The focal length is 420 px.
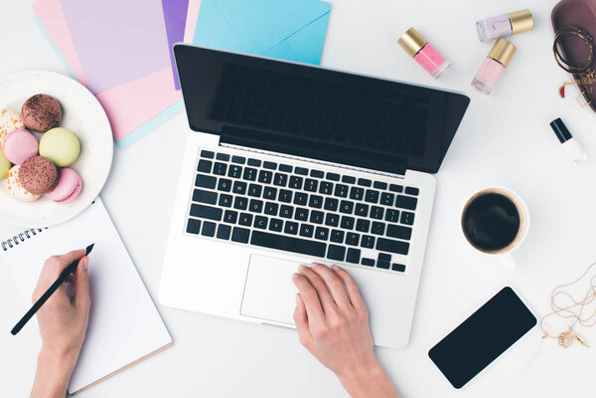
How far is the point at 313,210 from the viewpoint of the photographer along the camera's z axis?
2.53ft

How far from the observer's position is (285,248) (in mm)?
772

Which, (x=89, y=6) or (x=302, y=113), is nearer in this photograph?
(x=302, y=113)

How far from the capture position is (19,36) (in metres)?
0.83

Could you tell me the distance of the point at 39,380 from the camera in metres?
0.77

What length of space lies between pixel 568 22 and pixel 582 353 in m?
0.62

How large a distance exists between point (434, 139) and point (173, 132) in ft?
1.59

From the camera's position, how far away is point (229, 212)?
0.77 metres

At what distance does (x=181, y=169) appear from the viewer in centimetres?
81

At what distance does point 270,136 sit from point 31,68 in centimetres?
50

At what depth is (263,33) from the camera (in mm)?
830

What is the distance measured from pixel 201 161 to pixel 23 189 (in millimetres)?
327

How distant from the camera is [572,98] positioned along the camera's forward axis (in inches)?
32.2

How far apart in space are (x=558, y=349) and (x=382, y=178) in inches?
18.4

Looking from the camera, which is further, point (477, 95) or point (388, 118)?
point (477, 95)

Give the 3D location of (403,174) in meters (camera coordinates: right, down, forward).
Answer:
(0.20, -0.04, 0.78)

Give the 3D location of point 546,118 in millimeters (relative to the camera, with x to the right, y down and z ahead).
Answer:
(479, -154, 817)

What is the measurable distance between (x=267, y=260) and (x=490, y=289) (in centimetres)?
43

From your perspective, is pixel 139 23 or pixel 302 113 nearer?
pixel 302 113

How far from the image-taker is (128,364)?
79cm

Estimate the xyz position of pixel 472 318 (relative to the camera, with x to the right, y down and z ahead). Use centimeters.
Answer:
(33, 22, 80)
